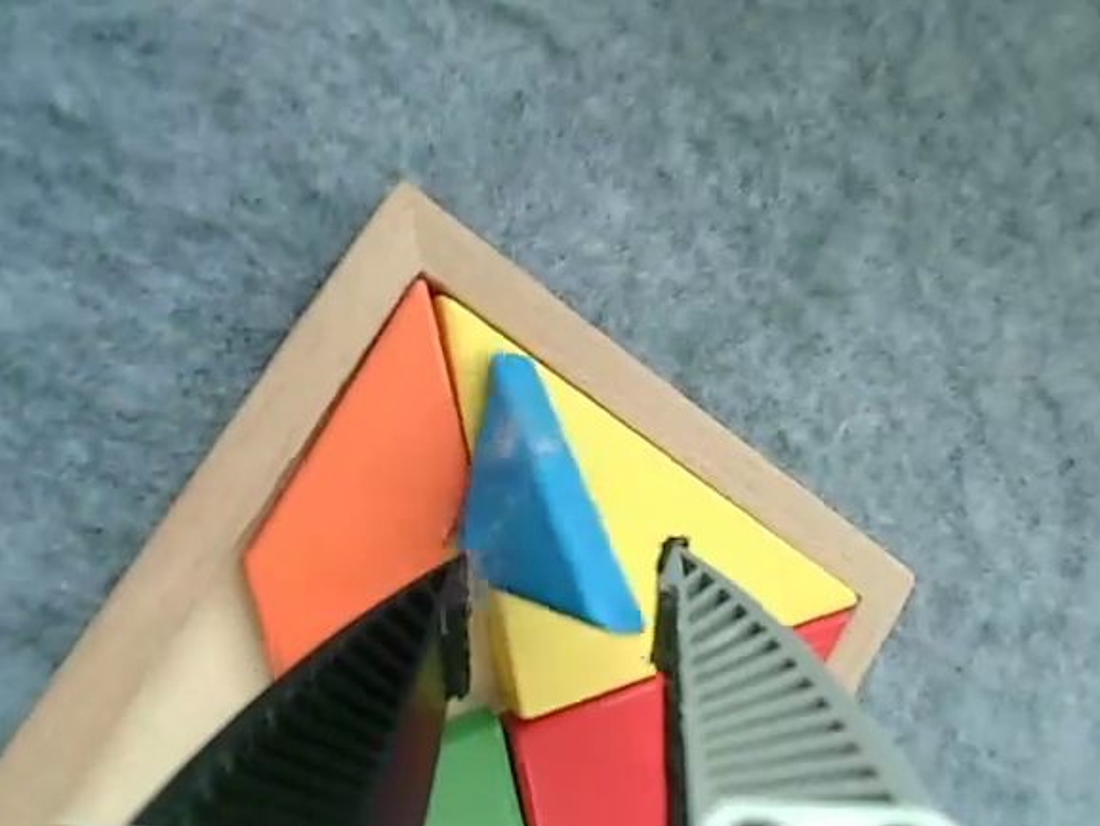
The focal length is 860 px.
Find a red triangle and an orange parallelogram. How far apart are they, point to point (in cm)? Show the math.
Red triangle: at (595, 794), depth ~ 14.1 cm
Orange parallelogram: at (355, 487), depth ~ 12.8 cm
Offset in the image plane ~ 6.2 cm
Depth offset = 14.1 - 12.8 = 1.3 cm
Total distance = sqrt(offset in the image plane**2 + depth offset**2) = sqrt(6.2**2 + 1.3**2) = 6.3 cm
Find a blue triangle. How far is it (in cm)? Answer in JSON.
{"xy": [534, 500], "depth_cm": 11.6}
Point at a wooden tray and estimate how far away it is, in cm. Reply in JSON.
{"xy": [176, 542], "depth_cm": 11.9}
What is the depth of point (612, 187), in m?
0.15
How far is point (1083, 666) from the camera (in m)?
0.19
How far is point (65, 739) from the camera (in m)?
0.11
